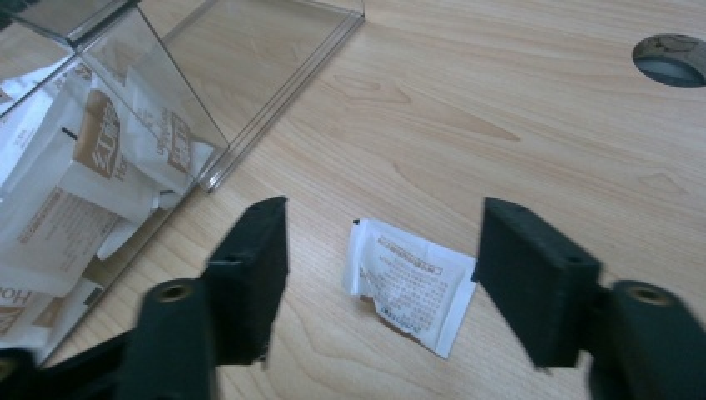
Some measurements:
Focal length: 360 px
### Let's figure out how wide the lone sachet is. (Unit: meters) Roughly is fine.
0.06 m

